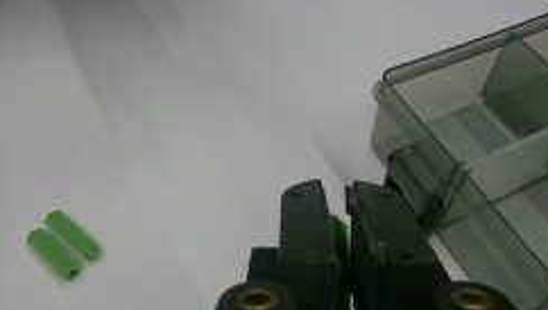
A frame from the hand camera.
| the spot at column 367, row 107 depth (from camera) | 23.0 centimeters |
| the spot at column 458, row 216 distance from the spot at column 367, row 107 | 8.1 centimeters |
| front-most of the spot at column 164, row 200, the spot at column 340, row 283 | the spot at column 340, row 283 |
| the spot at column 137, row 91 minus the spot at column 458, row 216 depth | 7.3 centimeters |
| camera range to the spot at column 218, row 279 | 17.8 centimeters |
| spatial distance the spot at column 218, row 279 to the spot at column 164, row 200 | 4.2 centimeters |
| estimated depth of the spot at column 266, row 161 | 21.1 centimeters |
